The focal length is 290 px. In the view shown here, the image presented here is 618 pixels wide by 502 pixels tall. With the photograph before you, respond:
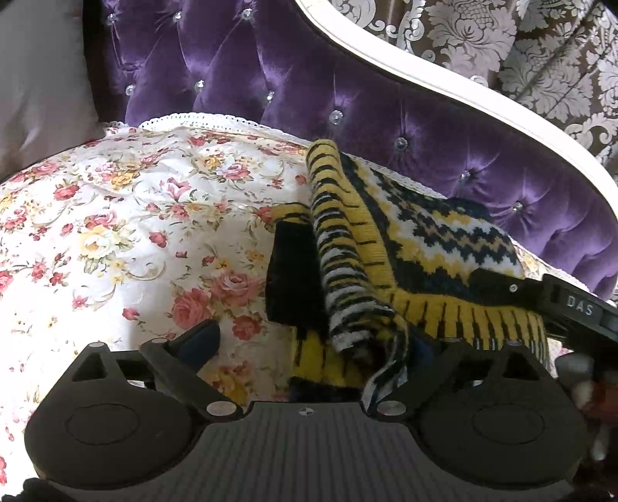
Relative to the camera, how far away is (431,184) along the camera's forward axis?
333 millimetres

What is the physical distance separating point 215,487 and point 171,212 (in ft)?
0.61

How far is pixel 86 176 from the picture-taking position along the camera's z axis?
18.9 centimetres

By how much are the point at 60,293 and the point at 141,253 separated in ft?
0.20

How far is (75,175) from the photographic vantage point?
18.5cm

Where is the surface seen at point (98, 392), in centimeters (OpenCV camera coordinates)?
(-5.5, 3.6, 5.5)

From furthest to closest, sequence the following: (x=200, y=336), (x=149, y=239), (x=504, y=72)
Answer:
(x=504, y=72) → (x=149, y=239) → (x=200, y=336)

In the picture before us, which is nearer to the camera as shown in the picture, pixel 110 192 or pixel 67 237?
pixel 67 237

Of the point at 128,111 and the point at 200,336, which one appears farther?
the point at 128,111

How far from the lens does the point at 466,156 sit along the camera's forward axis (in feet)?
0.99

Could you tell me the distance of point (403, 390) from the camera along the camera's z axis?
2.61 inches

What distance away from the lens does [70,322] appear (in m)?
0.11

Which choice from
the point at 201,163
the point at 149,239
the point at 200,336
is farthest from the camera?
the point at 201,163

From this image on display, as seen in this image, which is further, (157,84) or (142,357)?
(157,84)

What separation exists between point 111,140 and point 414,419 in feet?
1.17

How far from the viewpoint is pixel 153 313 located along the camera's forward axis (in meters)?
0.14

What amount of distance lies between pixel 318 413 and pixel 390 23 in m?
0.42

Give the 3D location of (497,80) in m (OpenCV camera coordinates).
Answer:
(0.268, -0.247, 0.276)

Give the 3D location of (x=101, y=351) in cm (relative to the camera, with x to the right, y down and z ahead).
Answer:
(-7.1, 3.3, 7.7)

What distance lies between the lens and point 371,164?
319 mm

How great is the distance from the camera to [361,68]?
0.29 metres

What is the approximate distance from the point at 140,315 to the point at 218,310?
0.144 feet

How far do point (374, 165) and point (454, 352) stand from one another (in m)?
0.27
